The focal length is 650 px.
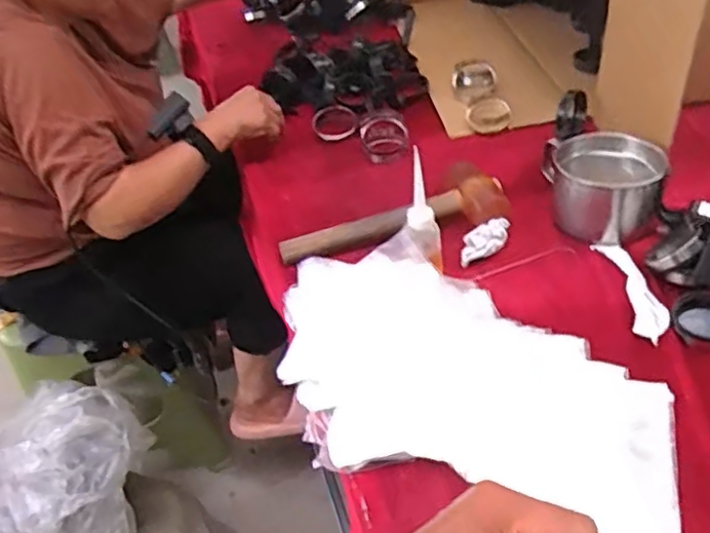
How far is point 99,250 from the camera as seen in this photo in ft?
3.568

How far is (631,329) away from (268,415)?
2.636 ft

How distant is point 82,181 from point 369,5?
854mm

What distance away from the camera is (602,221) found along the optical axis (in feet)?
2.688

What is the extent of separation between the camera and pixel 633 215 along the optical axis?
2.640 feet

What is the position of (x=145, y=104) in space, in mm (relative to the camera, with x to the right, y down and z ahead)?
(-368, -284, 1195)

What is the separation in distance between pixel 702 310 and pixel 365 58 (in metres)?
0.756

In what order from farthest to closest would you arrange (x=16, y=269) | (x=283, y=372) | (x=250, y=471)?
(x=250, y=471) > (x=16, y=269) > (x=283, y=372)

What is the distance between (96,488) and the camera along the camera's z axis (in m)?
1.052

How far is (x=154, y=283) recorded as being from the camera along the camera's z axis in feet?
3.751

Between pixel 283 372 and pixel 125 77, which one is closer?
pixel 283 372

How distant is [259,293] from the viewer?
1177mm

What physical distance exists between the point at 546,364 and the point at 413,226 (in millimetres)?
218

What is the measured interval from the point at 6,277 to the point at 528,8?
121.1 cm

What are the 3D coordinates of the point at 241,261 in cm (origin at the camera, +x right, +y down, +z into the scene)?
(-19.3, -0.8, 113.8)

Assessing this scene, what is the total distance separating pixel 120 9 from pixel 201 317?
2.165ft

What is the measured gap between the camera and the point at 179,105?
96.8cm

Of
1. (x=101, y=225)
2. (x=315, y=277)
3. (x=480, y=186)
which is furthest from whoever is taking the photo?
(x=101, y=225)

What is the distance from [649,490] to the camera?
545 millimetres

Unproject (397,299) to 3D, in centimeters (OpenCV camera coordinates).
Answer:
(4.8, 3.7, 72.1)

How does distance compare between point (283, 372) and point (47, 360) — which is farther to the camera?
point (47, 360)

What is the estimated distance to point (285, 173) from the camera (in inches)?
42.82

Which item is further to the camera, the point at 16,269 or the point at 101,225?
the point at 16,269
